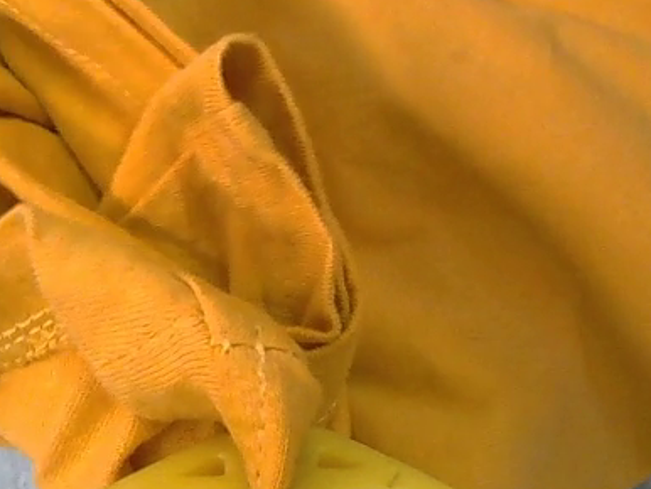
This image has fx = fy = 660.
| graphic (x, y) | not in this picture |
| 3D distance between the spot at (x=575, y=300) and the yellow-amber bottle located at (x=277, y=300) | not found |
